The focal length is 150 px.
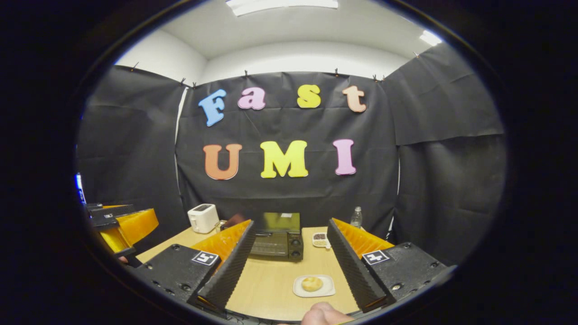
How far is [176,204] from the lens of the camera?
2.560ft

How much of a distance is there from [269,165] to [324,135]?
1.630 ft

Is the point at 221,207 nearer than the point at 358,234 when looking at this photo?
No

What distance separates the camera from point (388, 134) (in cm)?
97.6

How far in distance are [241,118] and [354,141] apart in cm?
90.7

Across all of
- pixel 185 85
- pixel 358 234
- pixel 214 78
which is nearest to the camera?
pixel 358 234

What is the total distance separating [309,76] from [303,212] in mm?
1306

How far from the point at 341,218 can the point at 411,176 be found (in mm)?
646

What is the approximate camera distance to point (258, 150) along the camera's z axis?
3.501ft

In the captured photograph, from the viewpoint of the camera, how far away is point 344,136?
1.04 m

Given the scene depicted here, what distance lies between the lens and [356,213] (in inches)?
24.98

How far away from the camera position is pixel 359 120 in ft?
3.38

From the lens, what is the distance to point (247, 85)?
3.379 feet

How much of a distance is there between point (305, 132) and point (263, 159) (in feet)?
1.29

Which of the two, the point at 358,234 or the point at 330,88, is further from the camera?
the point at 330,88

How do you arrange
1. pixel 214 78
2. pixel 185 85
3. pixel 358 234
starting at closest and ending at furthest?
pixel 358 234 → pixel 185 85 → pixel 214 78

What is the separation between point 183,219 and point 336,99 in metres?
1.64

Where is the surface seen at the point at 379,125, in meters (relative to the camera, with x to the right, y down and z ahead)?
(0.753, -0.382, 0.996)

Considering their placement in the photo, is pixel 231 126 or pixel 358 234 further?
pixel 231 126

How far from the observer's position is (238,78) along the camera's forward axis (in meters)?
1.00

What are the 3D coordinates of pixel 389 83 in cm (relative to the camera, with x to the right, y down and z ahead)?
(91.9, -87.2, 87.7)

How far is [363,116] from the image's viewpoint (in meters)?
1.02

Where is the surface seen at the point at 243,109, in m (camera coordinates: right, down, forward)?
(-0.378, -0.517, 1.040)
